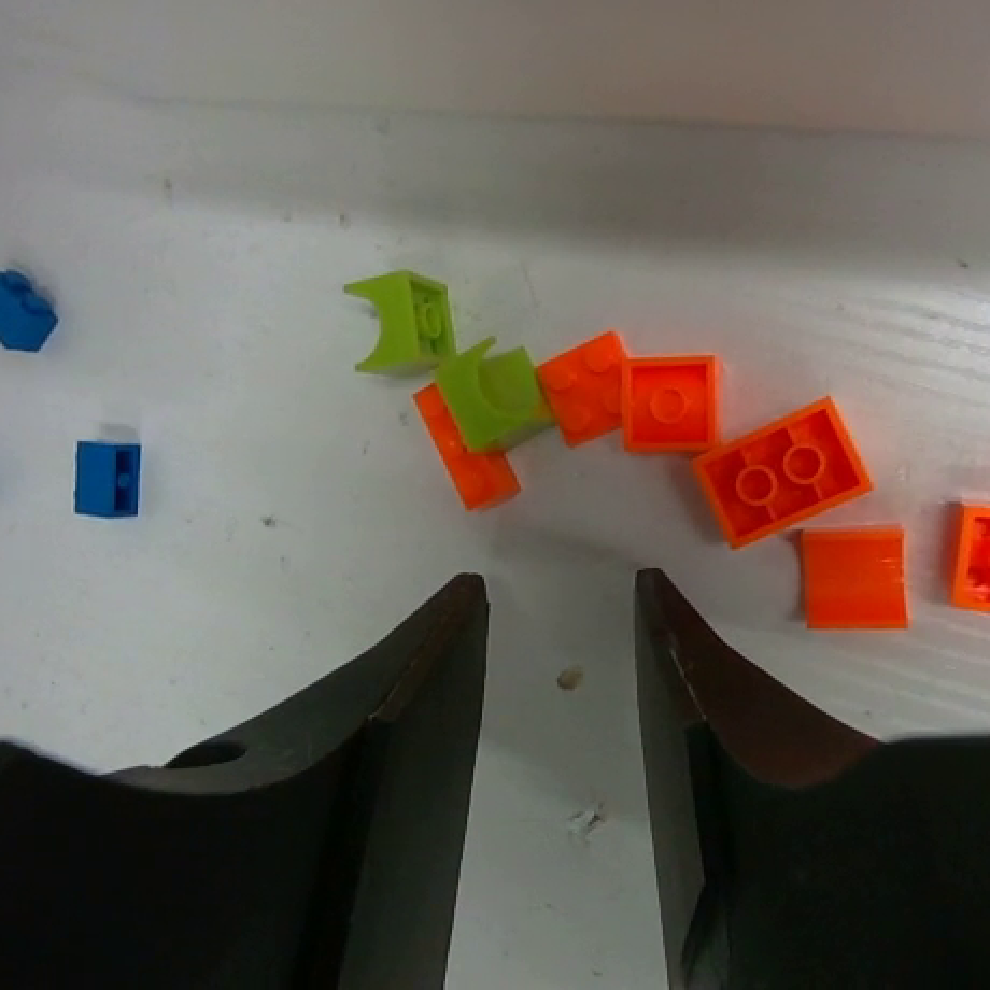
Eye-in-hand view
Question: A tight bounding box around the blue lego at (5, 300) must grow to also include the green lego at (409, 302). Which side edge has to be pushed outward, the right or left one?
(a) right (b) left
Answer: (a)

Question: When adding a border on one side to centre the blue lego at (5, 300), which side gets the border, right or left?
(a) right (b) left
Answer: (b)

